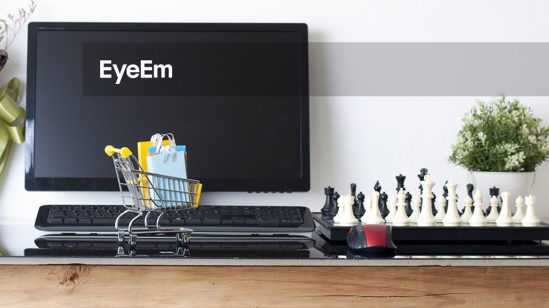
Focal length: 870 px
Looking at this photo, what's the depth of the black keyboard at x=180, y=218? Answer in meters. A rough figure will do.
Its depth is about 1.32m.
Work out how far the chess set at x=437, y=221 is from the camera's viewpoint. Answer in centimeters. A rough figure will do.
Its depth is about 129cm.
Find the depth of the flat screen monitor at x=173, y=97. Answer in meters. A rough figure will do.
Estimated at 1.51m.
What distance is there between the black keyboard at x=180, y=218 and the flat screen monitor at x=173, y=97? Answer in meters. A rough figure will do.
About 0.26m, straight-line.
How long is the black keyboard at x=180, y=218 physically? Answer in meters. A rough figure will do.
Best guess, 0.42m.
